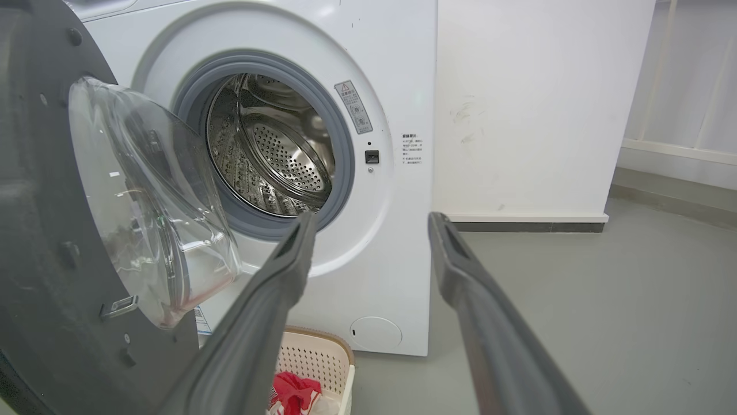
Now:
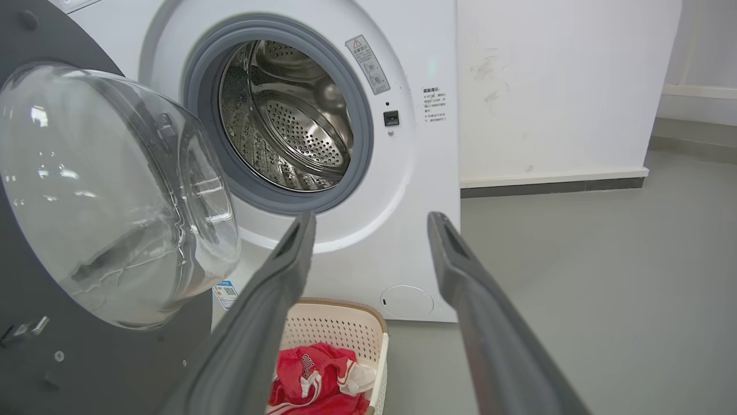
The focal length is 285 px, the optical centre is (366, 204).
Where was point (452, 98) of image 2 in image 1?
[428, 144]
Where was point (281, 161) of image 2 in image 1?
[262, 183]
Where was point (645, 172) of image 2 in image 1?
[605, 218]
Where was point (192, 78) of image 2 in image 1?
[183, 101]
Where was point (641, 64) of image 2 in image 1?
[602, 121]
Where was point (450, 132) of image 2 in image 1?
[425, 175]
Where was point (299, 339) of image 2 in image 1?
hidden
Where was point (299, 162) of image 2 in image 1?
[280, 185]
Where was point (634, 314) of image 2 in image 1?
[590, 355]
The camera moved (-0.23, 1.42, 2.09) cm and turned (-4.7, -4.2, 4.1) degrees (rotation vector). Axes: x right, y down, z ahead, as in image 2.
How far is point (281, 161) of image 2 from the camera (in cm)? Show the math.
Same point in image 1: (262, 183)
Lens distortion: small
Without the rotation = (262, 183) rotated by (4.7, 4.2, -4.1) degrees = (282, 167)
Parallax in y = 167 − 161 = 6 px, too small to triangulate
Depth by eye ≈ 86.8 cm
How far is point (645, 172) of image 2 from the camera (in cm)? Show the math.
Same point in image 1: (605, 218)
Lens distortion: too large to triangulate
Depth by eye ≈ 93.9 cm
